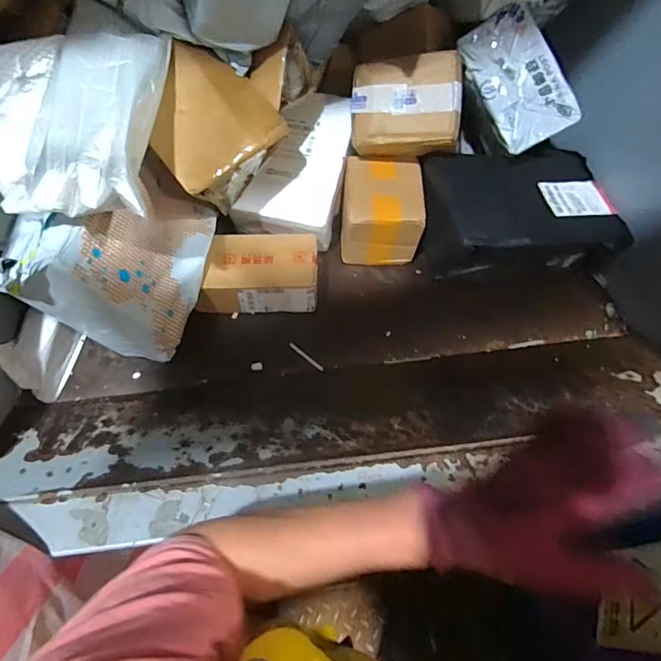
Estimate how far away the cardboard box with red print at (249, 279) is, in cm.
78.7
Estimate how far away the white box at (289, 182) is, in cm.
83.8
